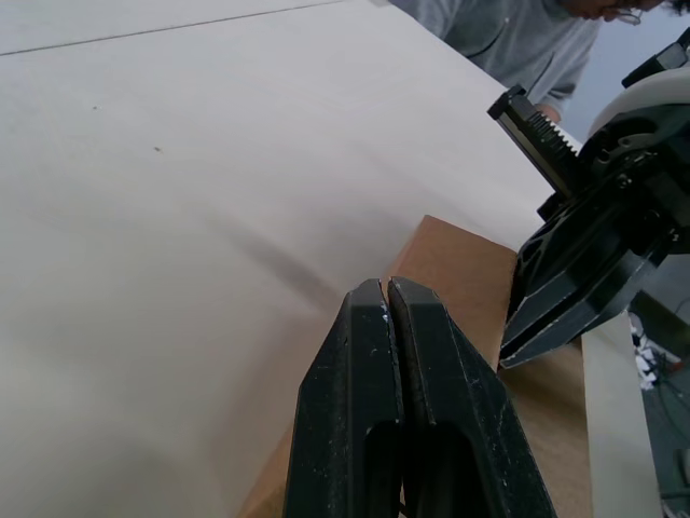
Could you estimate how far the point at [529, 321] is from the camera? In cm, please. A rough figure will do. Spell it out. Twelve centimetres
Could you estimate how far the point at [631, 82] is from the camera? In cm, please. A rough figure will do. Spell it out. Sixteen centimetres
Could you estimate how far the point at [436, 363] is from the camera? In cm, please. A rough figure will do. Spell it out. Six centimetres
Could you estimate how far the point at [237, 219] is from the camera? In cm, please. A rough figure will do. Spell it out. Nineteen centimetres
Could you estimate how far the point at [217, 216] is from the camera? In cm, please. A rough figure will do. Spell it out. Eighteen centimetres
Could you estimate how far the point at [216, 458] is from the camera? In cm, please. A rough figure will do. Spell it out. Twelve centimetres
